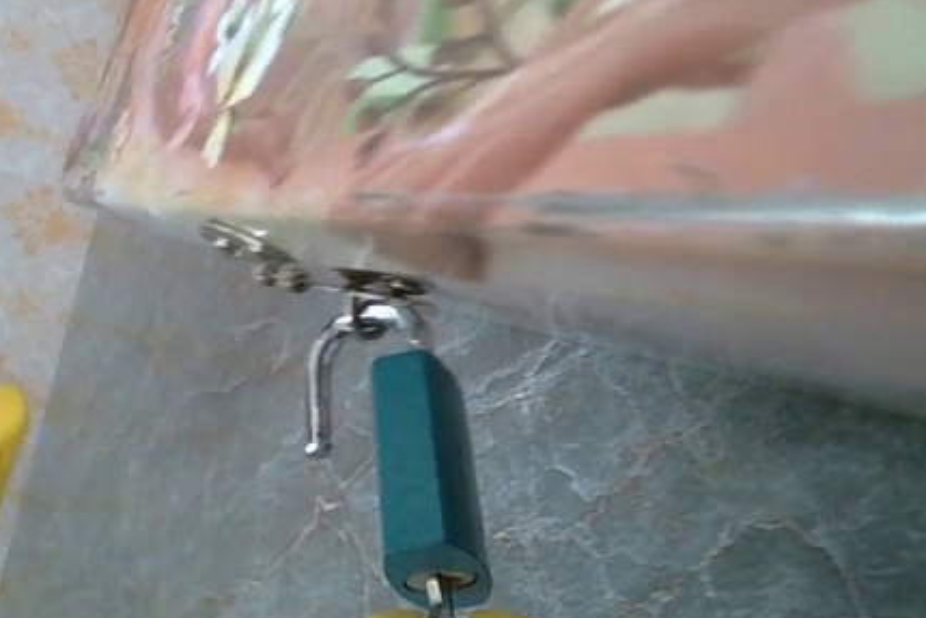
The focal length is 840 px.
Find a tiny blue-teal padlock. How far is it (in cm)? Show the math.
Position in the image: (429, 496)
Endpoints: (407, 351), (437, 575)
Size in pixels = √((437 - 407)² + (575 - 351)²) = 226 px
Physical size ≈ 2.6 cm
Depth = focal length · physical size / size in pixels = 840 · 2.6 / 226 = 9.7 cm
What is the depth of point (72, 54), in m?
0.71
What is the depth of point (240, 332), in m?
0.33
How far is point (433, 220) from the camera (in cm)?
6.5
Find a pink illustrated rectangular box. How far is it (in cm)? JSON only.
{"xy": [421, 59], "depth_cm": 7.2}
